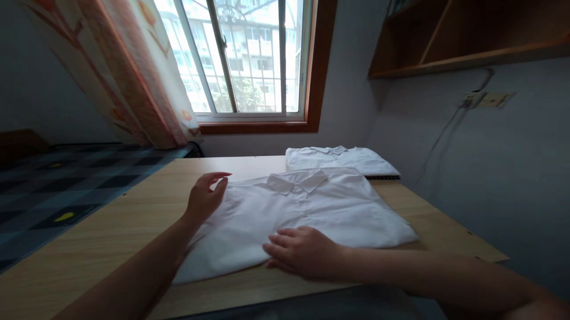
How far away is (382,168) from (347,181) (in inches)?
8.01

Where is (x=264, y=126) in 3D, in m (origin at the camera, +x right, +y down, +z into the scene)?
(-0.161, -0.353, 1.159)

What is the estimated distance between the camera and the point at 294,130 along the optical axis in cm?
120.5

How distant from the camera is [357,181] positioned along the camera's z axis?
454 millimetres

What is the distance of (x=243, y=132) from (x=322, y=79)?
2.497 feet

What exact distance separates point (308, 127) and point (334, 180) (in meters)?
0.87

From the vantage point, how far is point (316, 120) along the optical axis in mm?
1170

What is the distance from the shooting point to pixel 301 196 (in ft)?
1.37

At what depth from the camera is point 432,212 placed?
35.9 centimetres

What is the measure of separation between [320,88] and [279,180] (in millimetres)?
985

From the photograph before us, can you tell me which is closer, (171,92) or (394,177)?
(394,177)

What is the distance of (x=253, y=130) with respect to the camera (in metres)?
1.16

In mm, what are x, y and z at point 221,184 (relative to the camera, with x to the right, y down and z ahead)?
(-139, 71, 326)

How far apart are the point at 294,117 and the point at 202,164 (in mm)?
866

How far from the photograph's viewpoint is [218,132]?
1.14 m

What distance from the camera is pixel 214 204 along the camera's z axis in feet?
0.97

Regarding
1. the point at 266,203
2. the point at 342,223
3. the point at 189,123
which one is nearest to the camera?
the point at 342,223

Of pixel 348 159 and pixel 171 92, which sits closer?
pixel 348 159

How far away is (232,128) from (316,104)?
0.69 meters

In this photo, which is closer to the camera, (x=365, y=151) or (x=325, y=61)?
(x=365, y=151)

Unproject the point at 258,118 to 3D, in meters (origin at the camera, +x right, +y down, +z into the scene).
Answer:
(-0.204, -0.428, 1.137)

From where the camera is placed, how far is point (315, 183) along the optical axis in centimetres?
46.0

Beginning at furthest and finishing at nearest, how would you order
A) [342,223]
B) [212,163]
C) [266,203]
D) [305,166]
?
[212,163], [305,166], [266,203], [342,223]
